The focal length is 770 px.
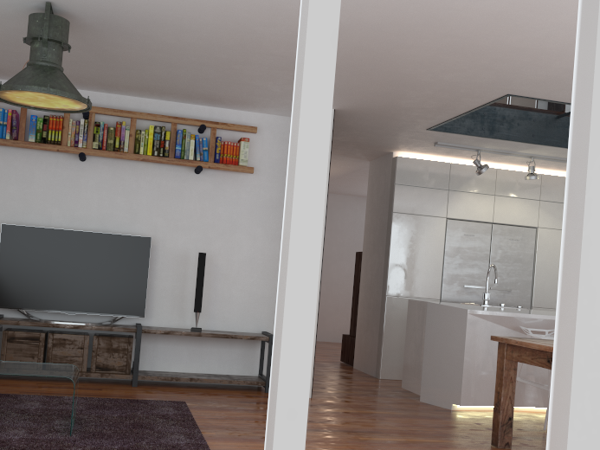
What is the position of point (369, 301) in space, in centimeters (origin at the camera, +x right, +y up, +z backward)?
(80, -89, -886)

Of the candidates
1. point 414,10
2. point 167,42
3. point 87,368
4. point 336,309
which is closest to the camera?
point 414,10

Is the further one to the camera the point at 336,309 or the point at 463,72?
the point at 336,309

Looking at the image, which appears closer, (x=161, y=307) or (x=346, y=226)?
(x=161, y=307)

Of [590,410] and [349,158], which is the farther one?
[349,158]

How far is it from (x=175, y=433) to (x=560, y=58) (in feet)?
10.8

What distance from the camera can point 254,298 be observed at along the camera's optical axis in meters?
7.02

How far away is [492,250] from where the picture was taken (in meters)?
8.68

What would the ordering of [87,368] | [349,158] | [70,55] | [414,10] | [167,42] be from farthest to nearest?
[349,158] > [87,368] > [70,55] > [167,42] > [414,10]

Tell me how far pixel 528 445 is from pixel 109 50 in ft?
13.1

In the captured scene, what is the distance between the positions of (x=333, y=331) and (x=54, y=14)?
8.99 m

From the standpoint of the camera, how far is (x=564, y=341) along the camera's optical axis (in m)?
2.25

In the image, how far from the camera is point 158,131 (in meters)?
6.71

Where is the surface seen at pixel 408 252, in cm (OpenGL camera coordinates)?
(119, -30, -843)

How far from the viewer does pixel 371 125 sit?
23.9 feet

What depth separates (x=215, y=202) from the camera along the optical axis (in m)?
6.98

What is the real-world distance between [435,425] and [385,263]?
2.96 meters

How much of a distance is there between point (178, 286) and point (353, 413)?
1.99m

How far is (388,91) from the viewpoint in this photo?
5.96 m

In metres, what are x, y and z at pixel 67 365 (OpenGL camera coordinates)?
(-1.45, -0.88, -4.73)

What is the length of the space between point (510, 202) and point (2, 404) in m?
5.92

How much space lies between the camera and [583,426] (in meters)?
2.19

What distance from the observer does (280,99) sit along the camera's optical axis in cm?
650
